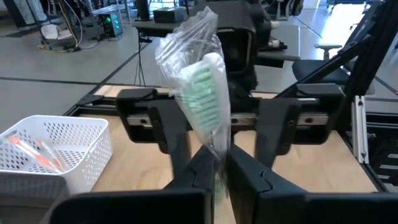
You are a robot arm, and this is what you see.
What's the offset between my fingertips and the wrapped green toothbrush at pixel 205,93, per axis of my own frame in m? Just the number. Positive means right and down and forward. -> (-0.008, -0.033, -0.008)
